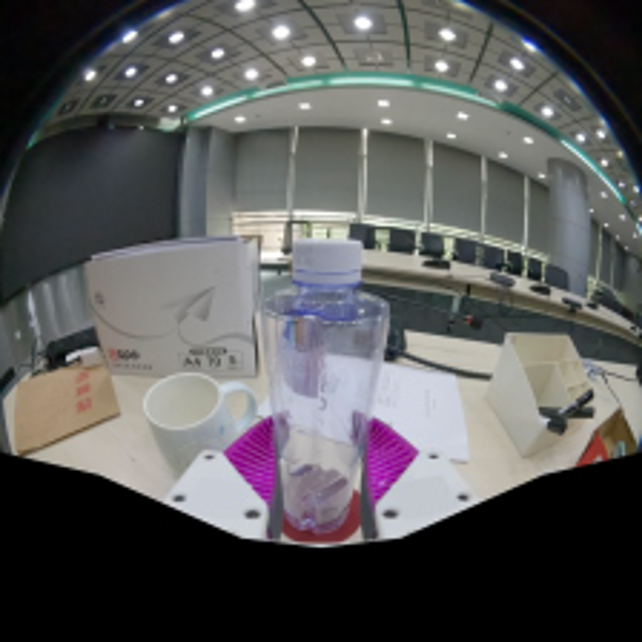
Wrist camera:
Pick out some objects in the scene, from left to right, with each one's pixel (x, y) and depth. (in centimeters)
- white mug: [187, 417]; 23.6 cm
- white paper box: [187, 305]; 32.4 cm
- black office chair: [362, 233]; 439.5 cm
- black office chair: [402, 242]; 441.9 cm
- white paper sheet: [425, 408]; 33.7 cm
- black office chair: [431, 245]; 448.6 cm
- black office chair: [465, 250]; 417.7 cm
- black office chair: [494, 259]; 415.3 cm
- black office chair: [514, 262]; 416.2 cm

